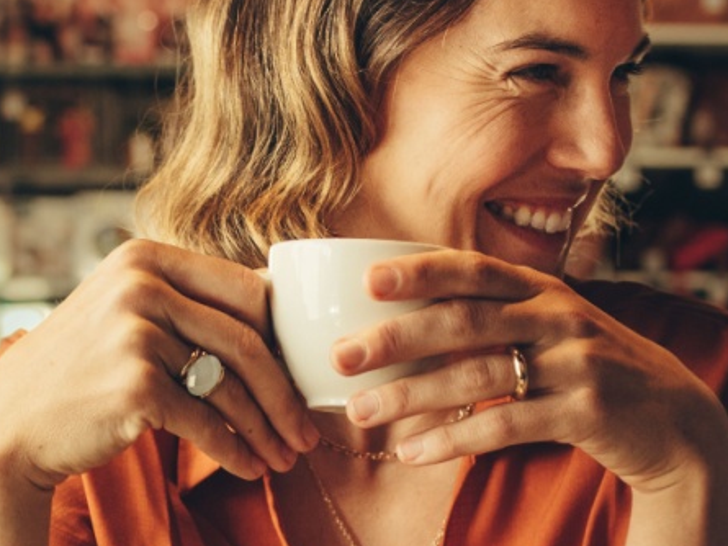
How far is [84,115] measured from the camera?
6.51 metres

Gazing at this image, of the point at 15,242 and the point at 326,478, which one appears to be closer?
the point at 326,478

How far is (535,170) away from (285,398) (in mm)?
354

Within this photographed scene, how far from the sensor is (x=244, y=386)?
2.91 ft

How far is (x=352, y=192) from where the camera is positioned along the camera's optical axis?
123 centimetres

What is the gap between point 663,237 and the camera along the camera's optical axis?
558cm

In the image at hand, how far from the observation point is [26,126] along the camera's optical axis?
6532 millimetres

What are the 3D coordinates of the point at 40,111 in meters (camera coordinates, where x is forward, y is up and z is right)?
(6.52, 0.56, -1.13)

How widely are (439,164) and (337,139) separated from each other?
8 centimetres

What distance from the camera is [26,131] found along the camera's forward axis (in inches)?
257

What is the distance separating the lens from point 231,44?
127 centimetres

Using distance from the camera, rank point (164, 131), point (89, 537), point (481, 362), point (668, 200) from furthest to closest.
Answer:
point (668, 200) → point (164, 131) → point (89, 537) → point (481, 362)

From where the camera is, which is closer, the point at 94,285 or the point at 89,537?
the point at 94,285

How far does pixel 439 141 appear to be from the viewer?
46.0 inches

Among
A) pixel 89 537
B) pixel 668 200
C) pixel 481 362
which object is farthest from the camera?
pixel 668 200

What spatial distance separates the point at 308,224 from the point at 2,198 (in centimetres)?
552

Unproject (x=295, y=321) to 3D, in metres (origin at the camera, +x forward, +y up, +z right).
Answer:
(0.85, -0.02, -0.03)

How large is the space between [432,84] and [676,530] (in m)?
0.38

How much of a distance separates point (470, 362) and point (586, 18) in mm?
387

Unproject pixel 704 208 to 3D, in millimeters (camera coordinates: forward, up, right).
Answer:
(5684, 212, 1100)

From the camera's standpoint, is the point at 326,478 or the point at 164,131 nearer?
the point at 326,478

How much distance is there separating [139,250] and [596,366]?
0.23 meters

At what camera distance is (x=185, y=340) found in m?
0.89
